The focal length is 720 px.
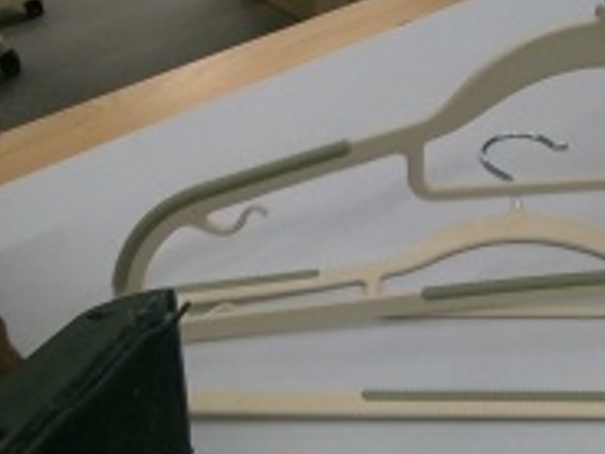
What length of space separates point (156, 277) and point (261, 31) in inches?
66.75

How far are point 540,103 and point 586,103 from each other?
30 millimetres

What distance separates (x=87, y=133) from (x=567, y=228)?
32.9cm

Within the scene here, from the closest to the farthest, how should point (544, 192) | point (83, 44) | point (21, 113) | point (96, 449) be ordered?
point (96, 449) → point (544, 192) → point (21, 113) → point (83, 44)

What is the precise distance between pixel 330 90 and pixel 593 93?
176 millimetres

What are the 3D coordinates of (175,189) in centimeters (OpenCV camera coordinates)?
(-7.0, -2.1, 42.4)

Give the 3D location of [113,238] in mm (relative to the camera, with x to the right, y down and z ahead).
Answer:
(-98, 7, 396)

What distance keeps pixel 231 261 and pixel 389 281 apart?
0.268ft

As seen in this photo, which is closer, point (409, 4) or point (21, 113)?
point (409, 4)

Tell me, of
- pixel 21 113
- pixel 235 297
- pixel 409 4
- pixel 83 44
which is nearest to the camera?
pixel 235 297

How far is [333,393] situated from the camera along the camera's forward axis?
29.5cm

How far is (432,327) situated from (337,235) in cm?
8.1

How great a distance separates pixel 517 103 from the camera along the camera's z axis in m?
0.46

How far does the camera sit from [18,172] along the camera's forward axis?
48.8 cm

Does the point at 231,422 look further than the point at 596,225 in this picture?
No

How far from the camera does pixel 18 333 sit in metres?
0.35

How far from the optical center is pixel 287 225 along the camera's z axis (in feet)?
1.27

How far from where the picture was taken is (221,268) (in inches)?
14.48

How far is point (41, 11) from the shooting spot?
2166 mm

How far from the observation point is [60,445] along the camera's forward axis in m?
0.07

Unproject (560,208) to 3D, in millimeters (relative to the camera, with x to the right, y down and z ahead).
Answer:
(140, -10, 375)

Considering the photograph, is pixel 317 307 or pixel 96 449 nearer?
pixel 96 449

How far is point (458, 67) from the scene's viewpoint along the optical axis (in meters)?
0.50
